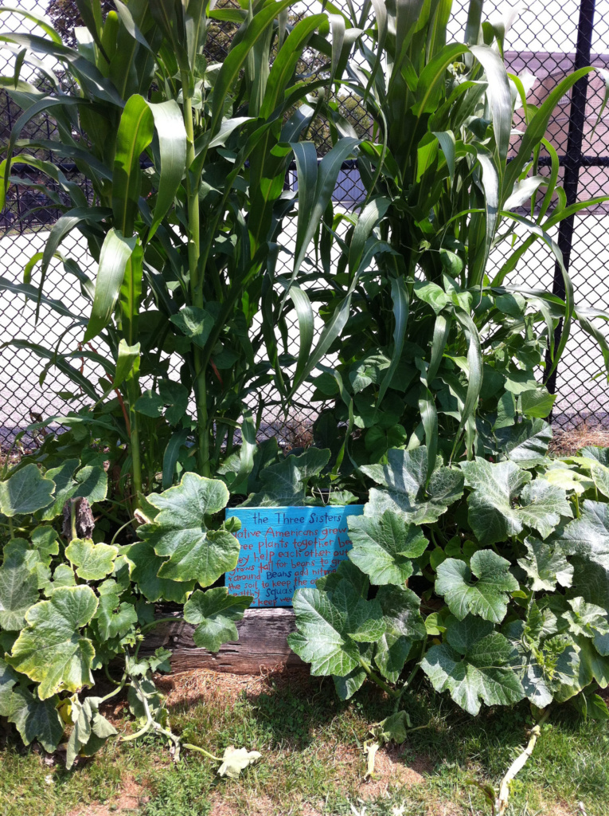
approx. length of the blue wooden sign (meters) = 0.47
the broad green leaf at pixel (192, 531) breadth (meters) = 0.29
